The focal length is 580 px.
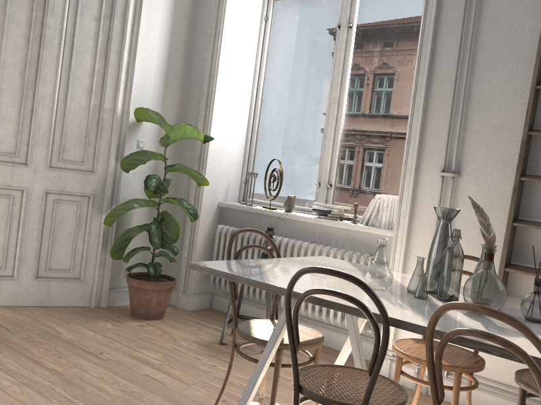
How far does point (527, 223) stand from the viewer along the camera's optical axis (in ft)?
10.6

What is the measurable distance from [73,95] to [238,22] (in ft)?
5.11

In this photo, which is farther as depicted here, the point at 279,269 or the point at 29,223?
the point at 29,223

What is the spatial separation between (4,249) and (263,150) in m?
2.27

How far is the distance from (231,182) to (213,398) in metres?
2.41

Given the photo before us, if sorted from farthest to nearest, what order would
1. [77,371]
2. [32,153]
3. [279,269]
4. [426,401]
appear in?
[32,153], [426,401], [77,371], [279,269]

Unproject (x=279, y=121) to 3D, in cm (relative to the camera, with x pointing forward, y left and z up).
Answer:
(508, -8, 71)

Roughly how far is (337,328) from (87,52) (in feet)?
9.31

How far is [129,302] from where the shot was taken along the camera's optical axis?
15.9 feet

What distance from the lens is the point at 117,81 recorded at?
4.54 meters

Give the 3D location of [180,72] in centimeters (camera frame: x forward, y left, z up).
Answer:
(502, 79, 114)

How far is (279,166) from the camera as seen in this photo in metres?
5.06

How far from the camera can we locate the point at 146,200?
446 cm

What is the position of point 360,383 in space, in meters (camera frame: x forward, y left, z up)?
(2.28, -0.35, -0.71)

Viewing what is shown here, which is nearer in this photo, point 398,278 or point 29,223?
point 398,278

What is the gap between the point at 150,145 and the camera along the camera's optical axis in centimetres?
486

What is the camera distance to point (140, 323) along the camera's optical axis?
4.34m

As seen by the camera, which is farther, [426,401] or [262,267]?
[426,401]

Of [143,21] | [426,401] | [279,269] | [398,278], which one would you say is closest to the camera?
[279,269]

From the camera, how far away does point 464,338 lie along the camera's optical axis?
182 cm

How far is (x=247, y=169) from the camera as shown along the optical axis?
525 centimetres

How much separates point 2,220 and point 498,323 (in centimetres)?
355

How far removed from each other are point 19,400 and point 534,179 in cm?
287
